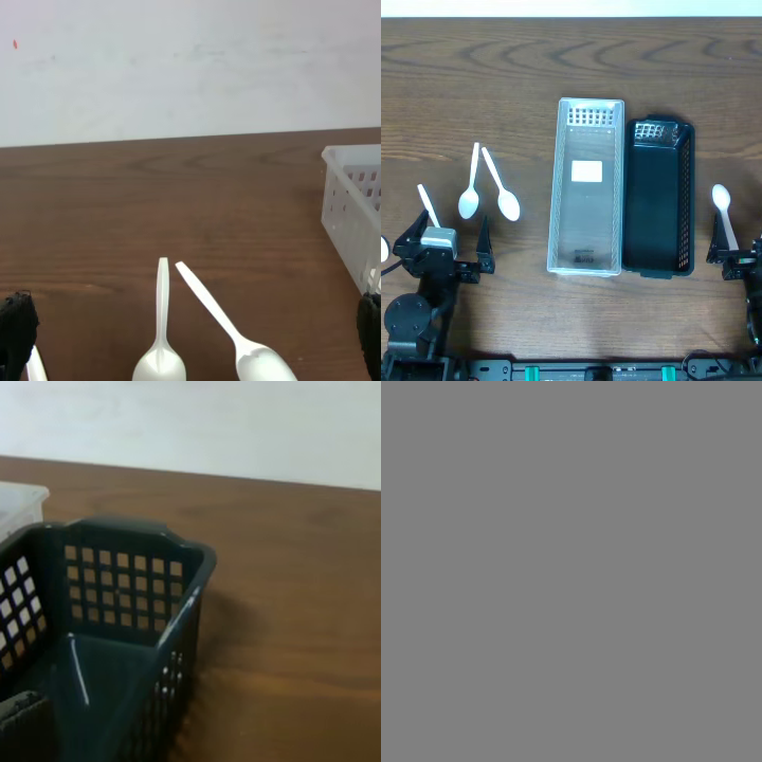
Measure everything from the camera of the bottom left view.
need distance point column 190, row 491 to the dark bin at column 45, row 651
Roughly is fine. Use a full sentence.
The estimated distance from the dark bin at column 45, row 651 to point column 190, row 491 is 29 centimetres.
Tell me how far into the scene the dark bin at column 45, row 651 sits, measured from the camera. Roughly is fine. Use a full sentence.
The estimated depth of the dark bin at column 45, row 651 from the camera is 36 centimetres.
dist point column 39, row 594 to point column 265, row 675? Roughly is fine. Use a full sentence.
The real-world distance between point column 39, row 594 and point column 265, row 675 is approximately 16 centimetres.
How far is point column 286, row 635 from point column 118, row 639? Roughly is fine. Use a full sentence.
Point column 286, row 635 and point column 118, row 639 are 12 centimetres apart.
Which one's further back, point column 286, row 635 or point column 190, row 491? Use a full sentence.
Depth comparison of point column 286, row 635 and point column 190, row 491: the farther is point column 190, row 491.
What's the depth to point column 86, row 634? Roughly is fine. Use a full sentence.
The z-distance from the camera to point column 86, row 634 is 37 centimetres.
